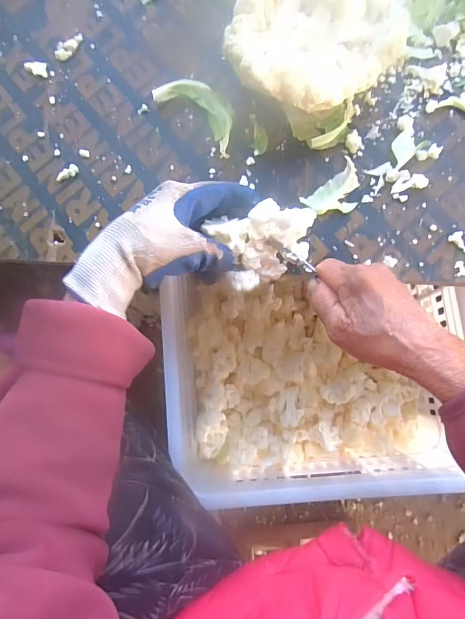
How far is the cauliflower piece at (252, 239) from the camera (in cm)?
34.7
